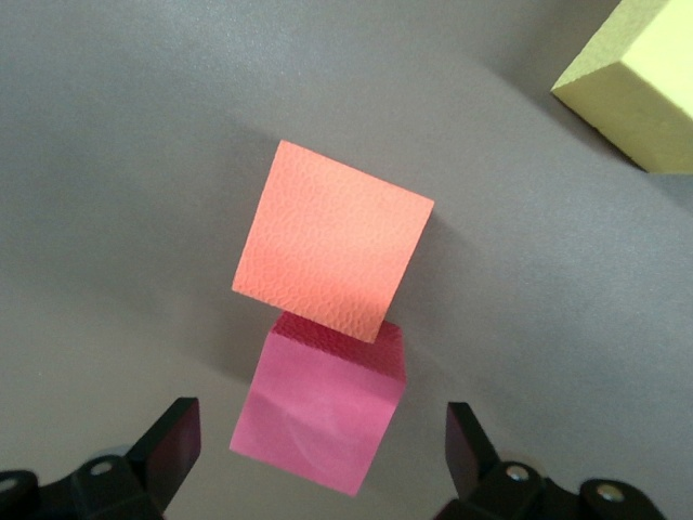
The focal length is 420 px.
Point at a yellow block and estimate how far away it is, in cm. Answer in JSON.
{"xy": [629, 81], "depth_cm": 14.6}
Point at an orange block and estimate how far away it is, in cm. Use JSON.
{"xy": [336, 232], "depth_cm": 15.4}
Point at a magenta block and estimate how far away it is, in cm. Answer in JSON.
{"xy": [326, 389], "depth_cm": 17.1}
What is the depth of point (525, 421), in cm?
23.2
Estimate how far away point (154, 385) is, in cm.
24.2
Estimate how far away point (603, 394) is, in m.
0.226
